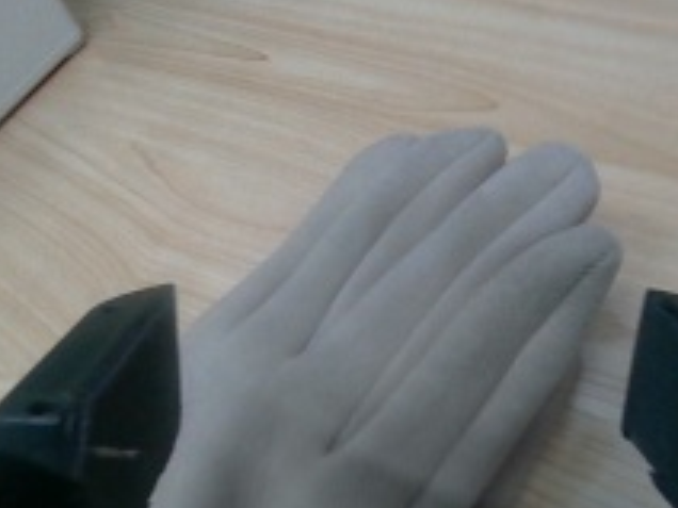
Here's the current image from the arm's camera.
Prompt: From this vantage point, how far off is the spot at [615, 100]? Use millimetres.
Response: I'd say 221 mm.

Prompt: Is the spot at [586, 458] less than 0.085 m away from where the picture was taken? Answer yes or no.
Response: No.

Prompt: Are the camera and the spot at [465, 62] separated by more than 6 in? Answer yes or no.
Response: Yes.

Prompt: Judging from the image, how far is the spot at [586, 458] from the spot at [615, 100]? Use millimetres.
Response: 118 mm or so.

